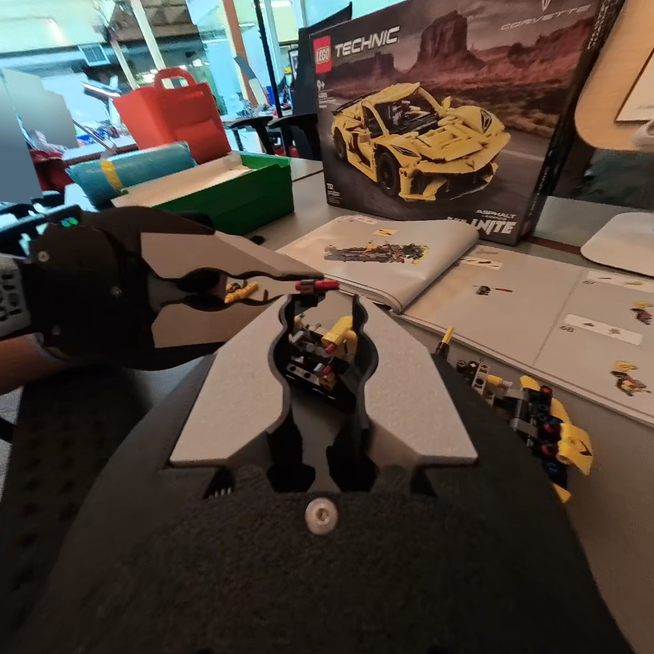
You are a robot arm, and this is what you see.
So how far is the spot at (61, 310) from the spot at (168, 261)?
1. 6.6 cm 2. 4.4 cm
1

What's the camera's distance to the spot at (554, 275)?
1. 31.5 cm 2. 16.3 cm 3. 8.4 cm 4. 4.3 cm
1

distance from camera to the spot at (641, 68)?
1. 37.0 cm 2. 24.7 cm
2

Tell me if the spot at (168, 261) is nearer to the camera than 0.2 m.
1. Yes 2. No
1

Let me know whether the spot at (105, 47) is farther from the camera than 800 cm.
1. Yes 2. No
2

